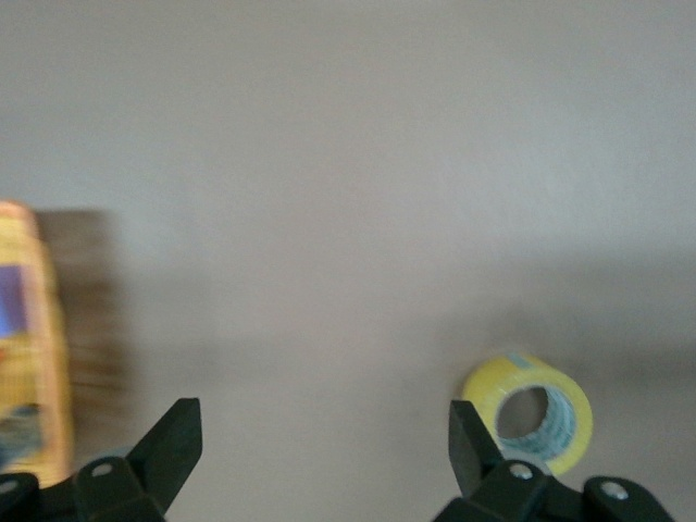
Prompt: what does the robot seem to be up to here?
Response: maybe reaching for a roll of tape

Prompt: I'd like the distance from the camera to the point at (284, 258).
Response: 0.419 m

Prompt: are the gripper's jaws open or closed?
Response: open

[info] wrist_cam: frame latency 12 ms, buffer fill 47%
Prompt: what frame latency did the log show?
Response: 12 ms

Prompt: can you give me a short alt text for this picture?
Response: a black gripper over a plain grey surface, with a yellow roll of tape on the right and part of a blurry woven basket on the left.

